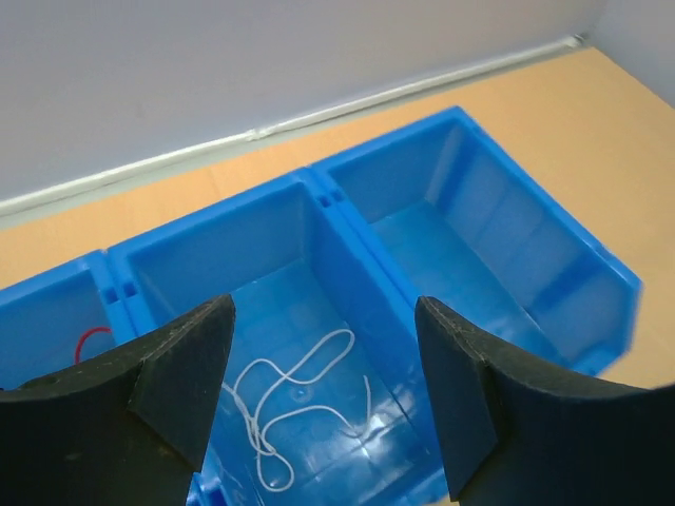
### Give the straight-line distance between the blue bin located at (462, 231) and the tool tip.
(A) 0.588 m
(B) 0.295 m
B

